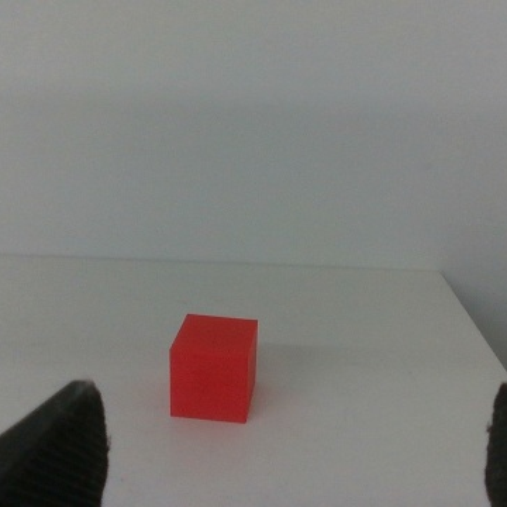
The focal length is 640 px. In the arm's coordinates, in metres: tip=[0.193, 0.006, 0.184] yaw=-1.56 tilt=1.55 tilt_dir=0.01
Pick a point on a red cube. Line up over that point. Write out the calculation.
Red cube: at (214, 368)
Where the gripper would land: below the image
Gap right in the image ≈ -0.030 m
Gap up in the image ≈ 0.251 m
Image right, in the arm's axes = (cos(yaw), sin(yaw)) = (cos(-1.56), sin(-1.56)) = (0.011, -1.000)
Image up, in the arm's axes = (-sin(yaw), cos(yaw)) = (1.000, 0.011)
Move = gap right × image right + gap up × image up = -0.030 × (0.011, -1.000) + 0.251 × (1.000, 0.011) = (0.251, 0.033) m
Target = tip + move = (0.193, 0.006) + (0.251, 0.033) = (0.444, 0.039) m
Length of the move = √(0.251² + 0.033²) = 0.253 m
Lined up before the move (within 0.02 m)? 0.253 ≥ 0.02, so no
